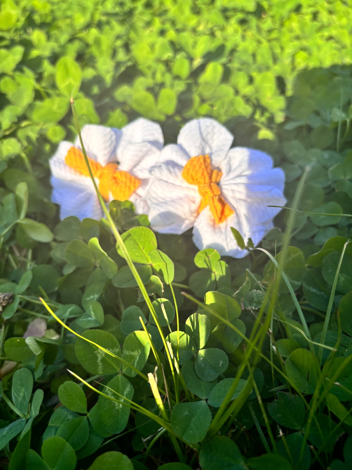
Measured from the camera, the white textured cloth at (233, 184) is 252 mm away.
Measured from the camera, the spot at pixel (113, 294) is 236 mm away.
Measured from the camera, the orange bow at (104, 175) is 261 mm away.
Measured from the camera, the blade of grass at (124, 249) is 199 mm away.
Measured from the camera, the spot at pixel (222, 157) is 260 mm away.
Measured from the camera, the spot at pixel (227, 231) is 244 mm away.
